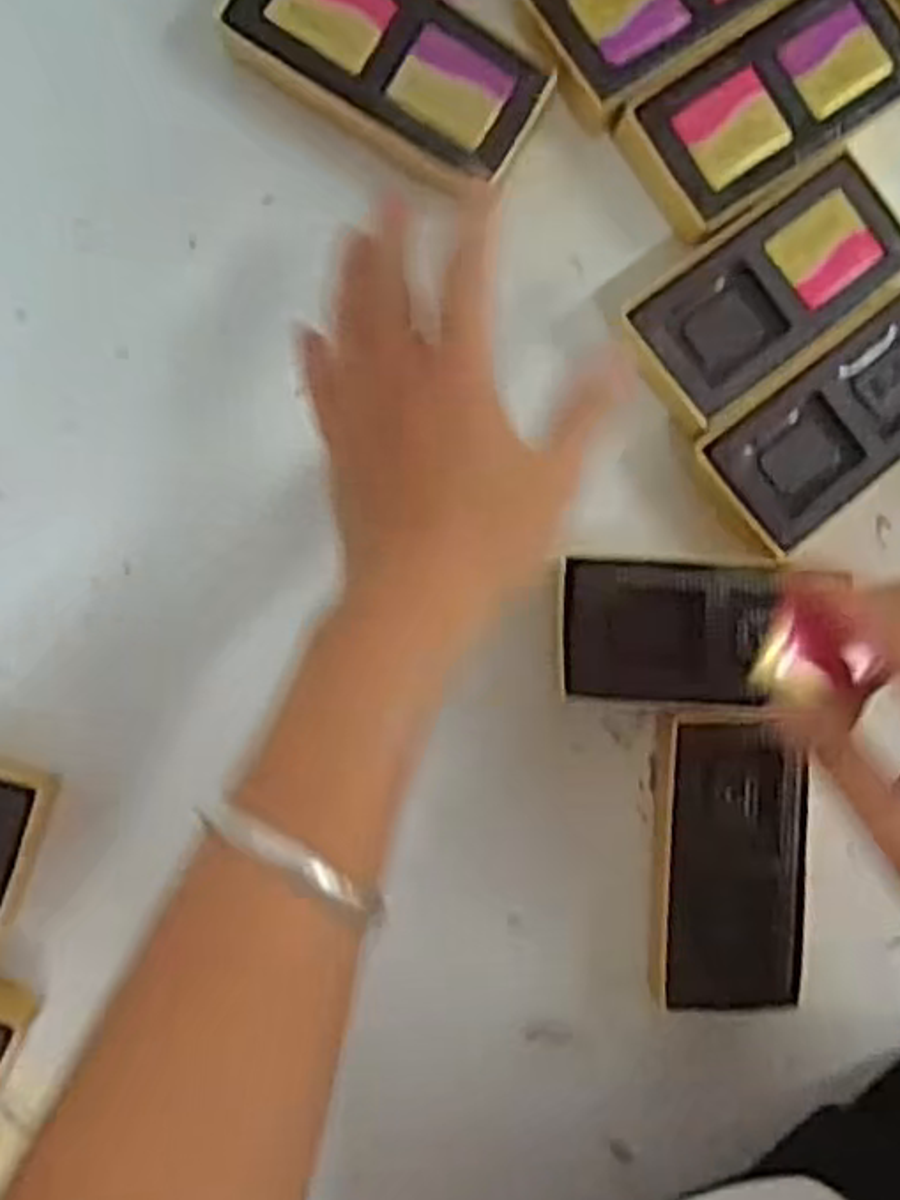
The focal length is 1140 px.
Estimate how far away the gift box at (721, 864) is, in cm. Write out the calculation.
Endpoints: (728, 715), (728, 1013)
Actual span ~ 11.8 cm
Span in the image = 1013 - 715 = 298 px
Depth = focal length * actual span / span in the image = 1140 * 11.8 / 298 = 45.1 cm
